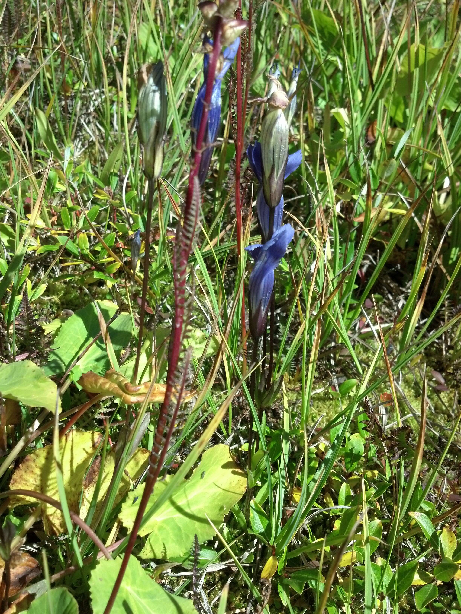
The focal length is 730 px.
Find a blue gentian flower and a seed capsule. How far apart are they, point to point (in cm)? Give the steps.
Blue gentian flower: at (213, 106), depth ≈ 24.6 cm
Seed capsule: at (274, 147), depth ≈ 26.7 cm
Offset in the image plane ≈ 2.4 cm
Depth offset = 26.7 - 24.6 = 2.1 cm
Total distance = √(offset in the image plane² + depth offset²) = √(2.4² + 2.1²) = 3.2 cm
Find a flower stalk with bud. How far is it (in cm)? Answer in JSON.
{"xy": [270, 228], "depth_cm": 28.5}
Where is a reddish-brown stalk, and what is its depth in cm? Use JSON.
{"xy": [238, 181], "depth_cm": 29.6}
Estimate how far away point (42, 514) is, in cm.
30.1
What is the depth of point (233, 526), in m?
0.331
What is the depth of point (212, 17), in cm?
20.2
